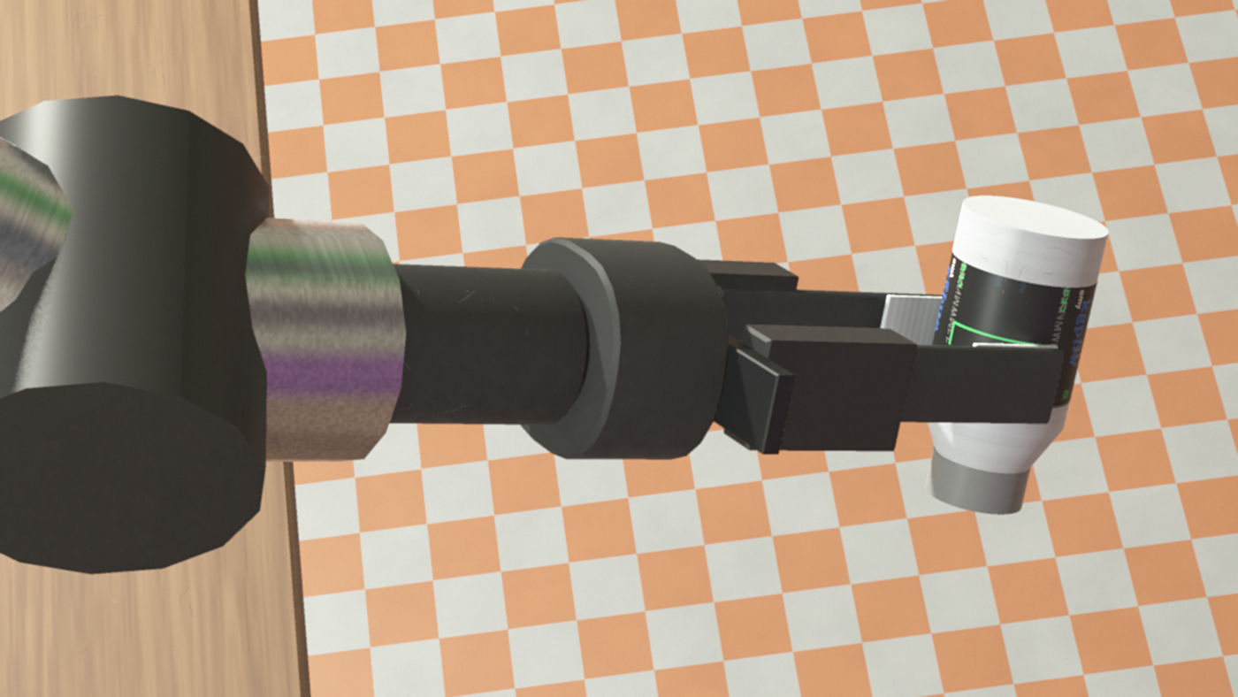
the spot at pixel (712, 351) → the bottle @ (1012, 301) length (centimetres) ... 11.1
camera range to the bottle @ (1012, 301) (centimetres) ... 96.9
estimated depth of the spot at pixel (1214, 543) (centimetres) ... 237.4
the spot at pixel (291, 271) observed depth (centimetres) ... 84.6
